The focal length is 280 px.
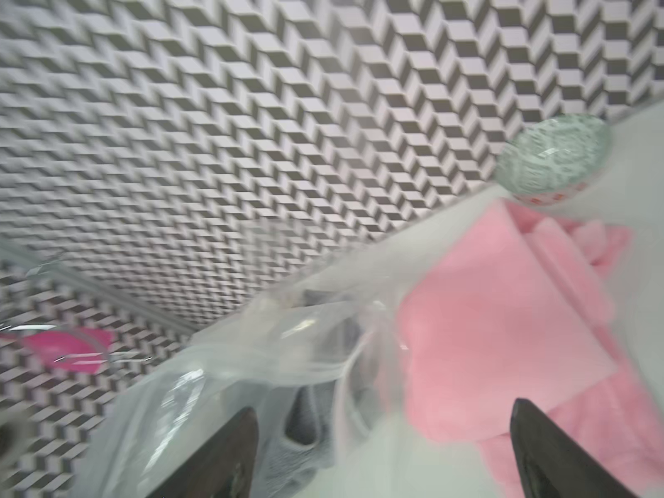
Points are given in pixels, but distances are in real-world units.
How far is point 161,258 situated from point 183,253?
0.06 m

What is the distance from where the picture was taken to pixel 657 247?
9.81 inches

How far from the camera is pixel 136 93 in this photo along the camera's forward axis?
0.39m

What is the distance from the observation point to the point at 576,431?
0.21 meters

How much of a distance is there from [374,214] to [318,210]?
0.10 m

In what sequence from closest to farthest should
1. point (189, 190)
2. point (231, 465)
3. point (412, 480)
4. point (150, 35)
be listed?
point (231, 465) < point (412, 480) < point (150, 35) < point (189, 190)

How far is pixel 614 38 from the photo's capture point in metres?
0.30

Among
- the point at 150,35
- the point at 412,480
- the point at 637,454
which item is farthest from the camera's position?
the point at 150,35

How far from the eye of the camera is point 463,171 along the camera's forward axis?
42.6 centimetres

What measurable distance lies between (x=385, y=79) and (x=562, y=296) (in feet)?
0.98

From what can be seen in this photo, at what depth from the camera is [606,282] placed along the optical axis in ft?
0.85

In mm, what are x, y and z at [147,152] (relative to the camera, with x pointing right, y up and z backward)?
(-283, 138, -448)

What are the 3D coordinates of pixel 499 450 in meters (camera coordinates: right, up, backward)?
(0.144, -0.162, -0.230)

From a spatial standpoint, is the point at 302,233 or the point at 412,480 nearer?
the point at 412,480

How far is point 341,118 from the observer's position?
39.4cm

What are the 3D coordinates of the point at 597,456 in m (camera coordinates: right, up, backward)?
(0.200, -0.146, -0.196)

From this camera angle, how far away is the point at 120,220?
1.832 feet

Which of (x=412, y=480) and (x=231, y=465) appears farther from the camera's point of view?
(x=412, y=480)

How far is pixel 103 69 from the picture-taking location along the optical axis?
1.187 ft

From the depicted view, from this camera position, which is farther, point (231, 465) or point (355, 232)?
point (355, 232)

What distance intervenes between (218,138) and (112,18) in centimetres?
15.2

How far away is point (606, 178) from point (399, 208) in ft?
0.89

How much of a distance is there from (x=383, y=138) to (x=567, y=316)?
30.3cm
